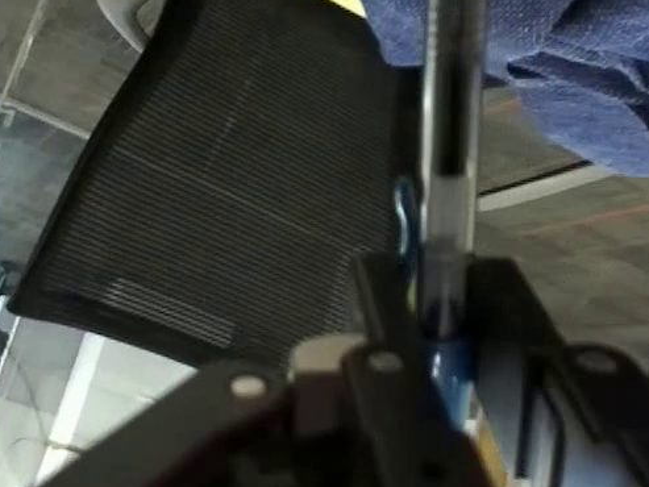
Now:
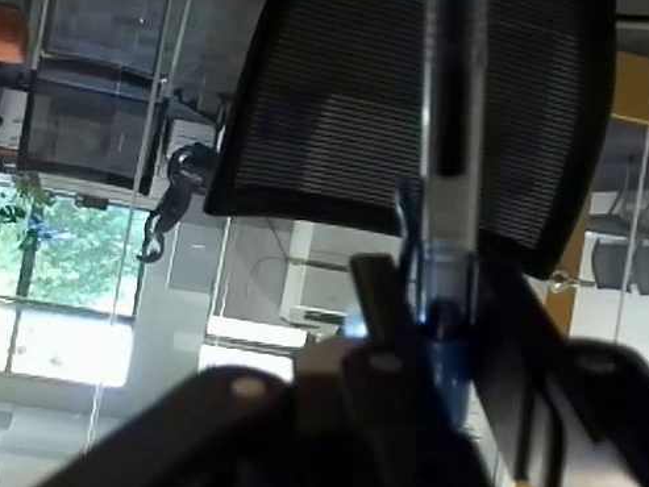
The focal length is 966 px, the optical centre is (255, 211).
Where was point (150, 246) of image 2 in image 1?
out of view
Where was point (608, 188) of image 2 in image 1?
hidden
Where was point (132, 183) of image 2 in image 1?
out of view
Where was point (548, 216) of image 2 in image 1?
hidden
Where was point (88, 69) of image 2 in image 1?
out of view
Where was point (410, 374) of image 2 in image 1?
on the gripper
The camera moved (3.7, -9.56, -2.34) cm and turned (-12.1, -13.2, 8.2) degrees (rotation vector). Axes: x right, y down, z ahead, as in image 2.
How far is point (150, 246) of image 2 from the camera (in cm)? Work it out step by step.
In image 1: out of view, so can't triangulate
Estimated depth ≈ 522.2 cm
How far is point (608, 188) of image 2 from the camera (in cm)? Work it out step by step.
In image 1: hidden, so can't triangulate
Estimated depth ≈ 426.2 cm
